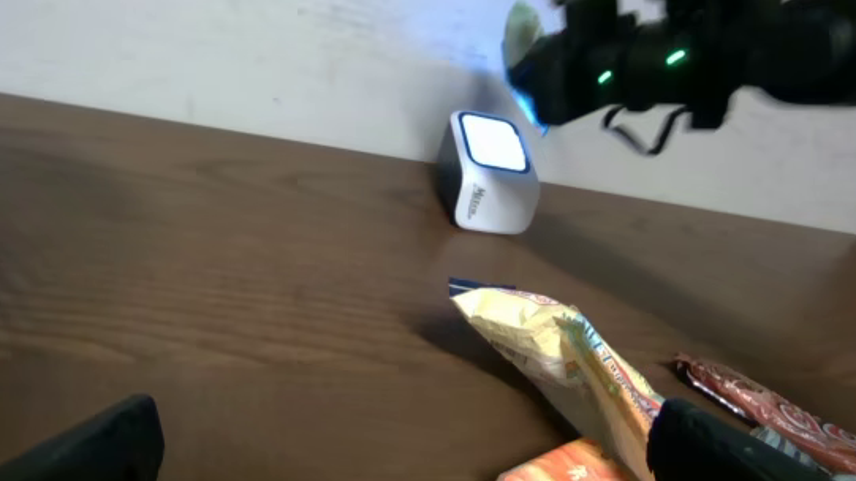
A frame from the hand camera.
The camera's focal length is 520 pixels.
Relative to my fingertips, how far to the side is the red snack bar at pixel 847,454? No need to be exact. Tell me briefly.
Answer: Approximately 12 inches right.
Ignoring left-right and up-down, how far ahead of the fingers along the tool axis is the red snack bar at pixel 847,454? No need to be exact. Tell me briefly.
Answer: 7 inches from the fingertips.
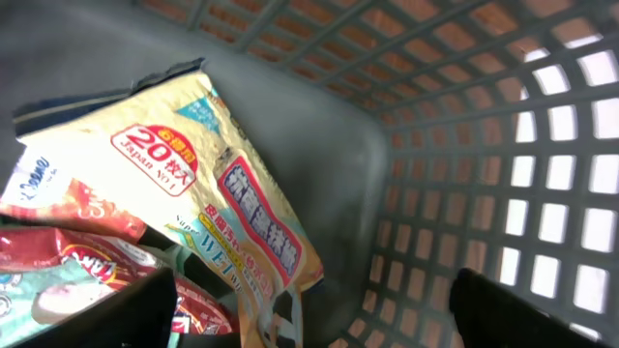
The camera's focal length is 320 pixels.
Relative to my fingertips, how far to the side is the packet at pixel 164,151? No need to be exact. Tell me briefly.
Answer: Approximately 3 inches left.
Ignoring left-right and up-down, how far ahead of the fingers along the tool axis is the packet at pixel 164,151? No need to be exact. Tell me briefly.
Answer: 3 inches from the fingertips.
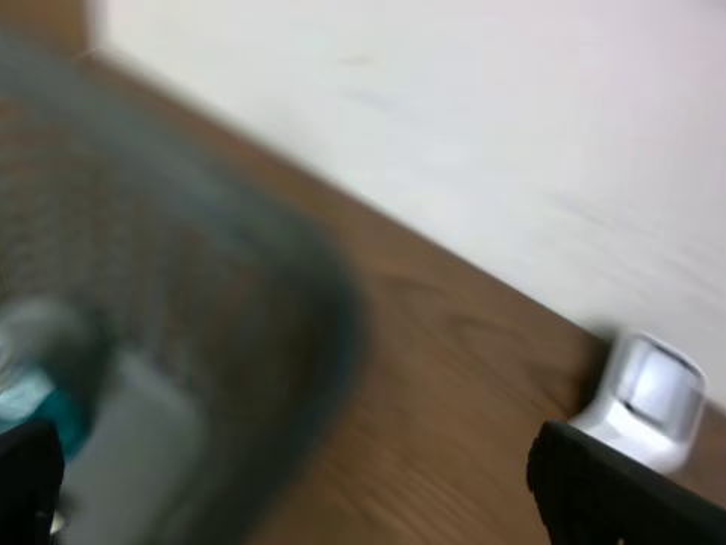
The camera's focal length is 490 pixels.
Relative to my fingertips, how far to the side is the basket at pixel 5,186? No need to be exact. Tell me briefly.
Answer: Approximately 8 inches left.
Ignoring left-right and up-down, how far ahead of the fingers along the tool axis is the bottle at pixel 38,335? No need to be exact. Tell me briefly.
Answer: 11 inches from the fingertips.
